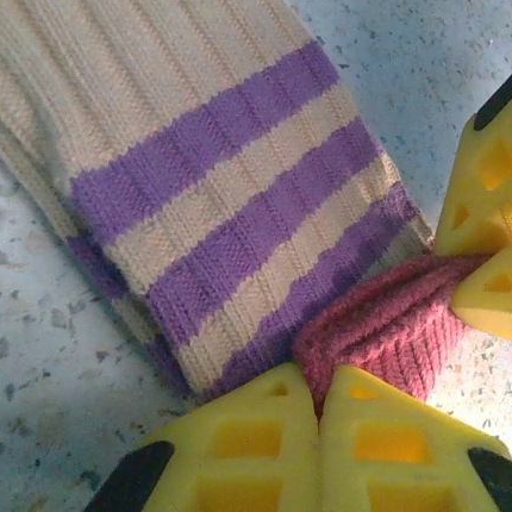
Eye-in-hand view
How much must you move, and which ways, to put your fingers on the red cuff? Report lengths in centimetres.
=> 1.3 right / 1.0 up / 0.9 forward
